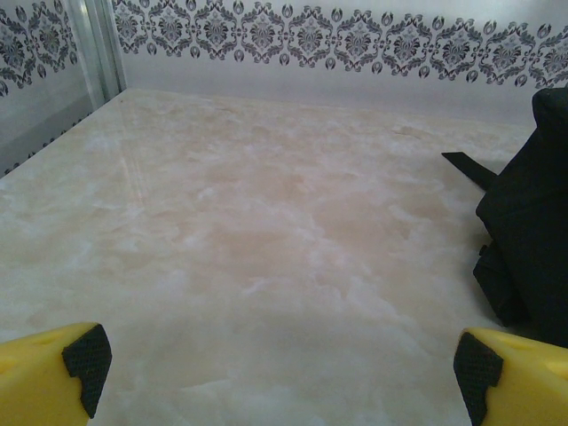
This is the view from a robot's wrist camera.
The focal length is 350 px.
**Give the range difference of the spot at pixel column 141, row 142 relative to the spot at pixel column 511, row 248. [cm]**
Roughly 15.1 cm.

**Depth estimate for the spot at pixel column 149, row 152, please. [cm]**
Roughly 33.5 cm.

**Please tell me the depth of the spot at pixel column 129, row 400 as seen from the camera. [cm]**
Roughly 15.6 cm.

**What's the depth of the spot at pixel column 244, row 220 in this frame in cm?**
Roughly 26.0 cm.

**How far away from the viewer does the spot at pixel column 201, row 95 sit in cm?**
Roughly 45.6 cm.

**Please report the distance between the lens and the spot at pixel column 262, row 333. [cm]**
Roughly 18.7 cm.

